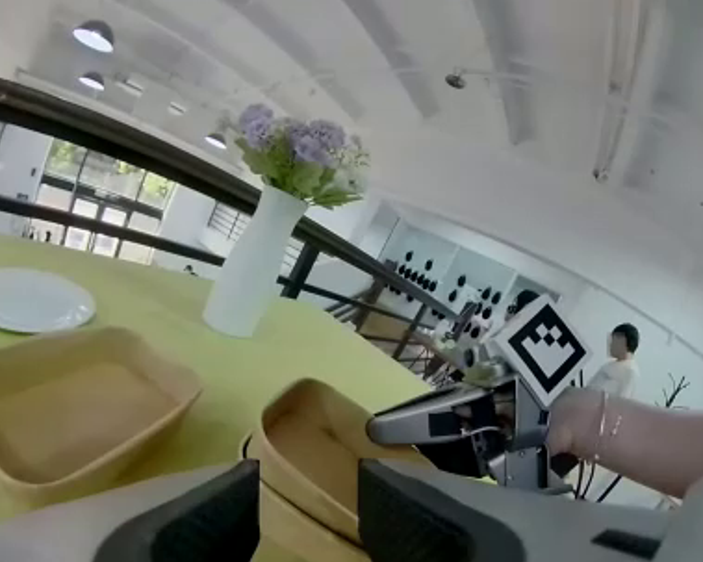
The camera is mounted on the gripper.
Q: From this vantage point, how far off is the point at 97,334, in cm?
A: 17.9 cm
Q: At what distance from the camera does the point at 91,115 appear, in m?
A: 0.391 m
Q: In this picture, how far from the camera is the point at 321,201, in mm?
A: 427 mm
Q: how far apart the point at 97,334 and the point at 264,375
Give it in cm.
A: 21.3 cm
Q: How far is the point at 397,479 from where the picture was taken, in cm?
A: 8.3 cm
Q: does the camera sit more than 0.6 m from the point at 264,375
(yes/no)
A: no
